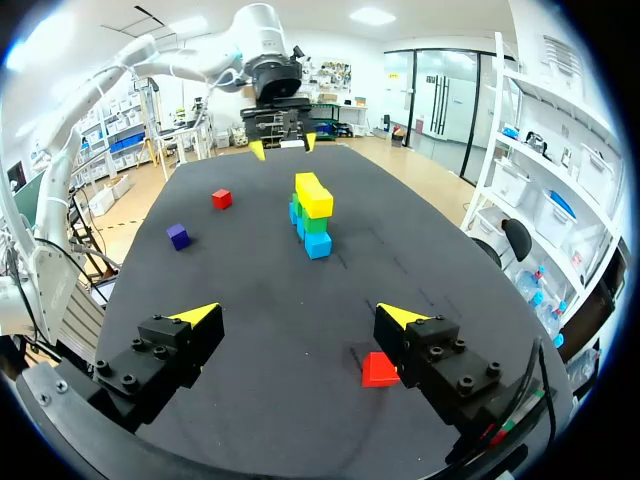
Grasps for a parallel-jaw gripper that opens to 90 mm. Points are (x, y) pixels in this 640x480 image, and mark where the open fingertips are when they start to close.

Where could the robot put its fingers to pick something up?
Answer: [[285, 203], [337, 207]]

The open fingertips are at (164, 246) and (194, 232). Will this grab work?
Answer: Yes

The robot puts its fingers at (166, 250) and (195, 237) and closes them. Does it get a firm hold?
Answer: Yes

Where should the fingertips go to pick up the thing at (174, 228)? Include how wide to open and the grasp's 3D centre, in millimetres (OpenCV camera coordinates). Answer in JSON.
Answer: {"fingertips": [[167, 247], [192, 234]], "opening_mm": 52, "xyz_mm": [-221, 12, 322]}

